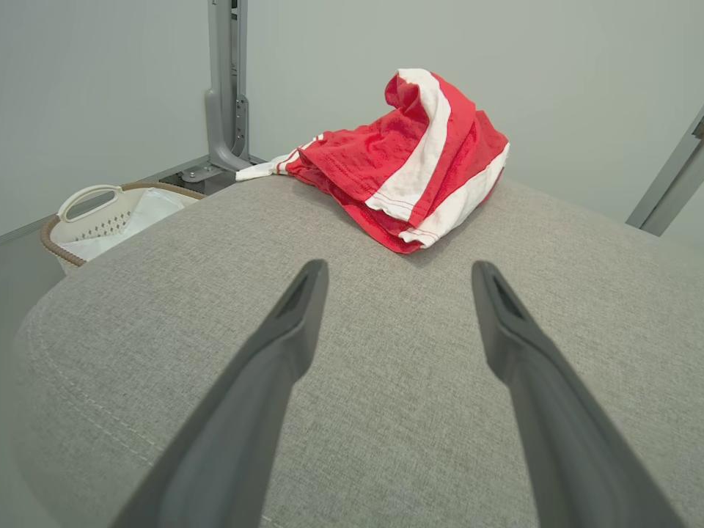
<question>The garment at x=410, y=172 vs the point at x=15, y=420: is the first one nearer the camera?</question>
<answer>No</answer>
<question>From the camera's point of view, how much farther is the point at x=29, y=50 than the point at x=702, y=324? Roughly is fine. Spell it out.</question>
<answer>Two hundred seventy-one millimetres</answer>
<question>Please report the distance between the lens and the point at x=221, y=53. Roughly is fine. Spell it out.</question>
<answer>Eight hundred forty-one millimetres</answer>
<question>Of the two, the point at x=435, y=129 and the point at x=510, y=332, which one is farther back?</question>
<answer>The point at x=435, y=129</answer>
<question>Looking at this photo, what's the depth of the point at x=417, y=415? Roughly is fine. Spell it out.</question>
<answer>One hundred ninety-nine millimetres</answer>
